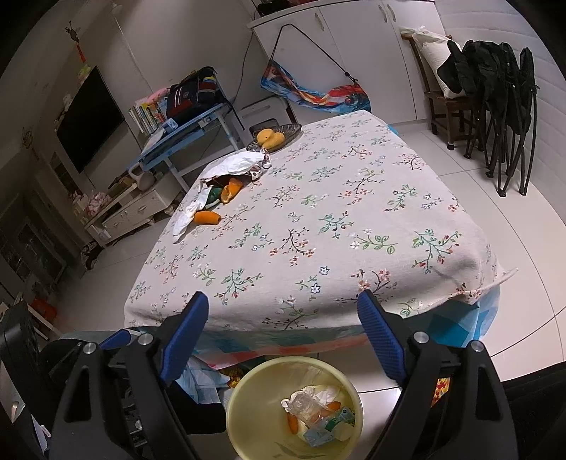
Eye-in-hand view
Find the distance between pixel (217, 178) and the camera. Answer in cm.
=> 39.4
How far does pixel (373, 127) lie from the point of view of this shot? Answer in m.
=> 0.383
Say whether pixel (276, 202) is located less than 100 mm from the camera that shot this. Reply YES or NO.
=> NO
